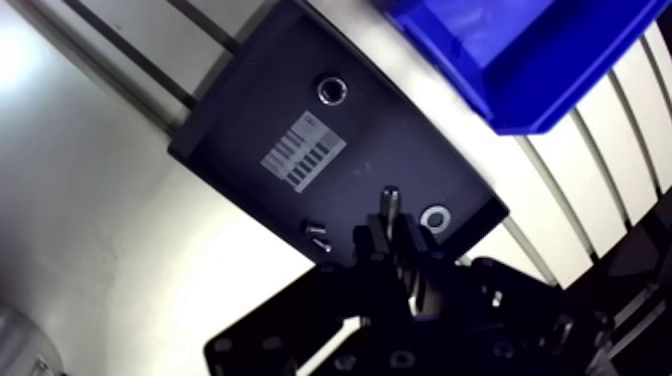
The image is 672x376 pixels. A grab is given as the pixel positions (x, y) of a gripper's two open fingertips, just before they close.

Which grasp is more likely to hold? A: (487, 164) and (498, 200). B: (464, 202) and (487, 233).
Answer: B

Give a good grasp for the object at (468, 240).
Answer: [[461, 195], [471, 253]]

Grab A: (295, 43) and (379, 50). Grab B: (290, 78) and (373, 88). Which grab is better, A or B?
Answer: B

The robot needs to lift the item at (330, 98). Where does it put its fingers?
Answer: [[301, 94], [362, 82]]

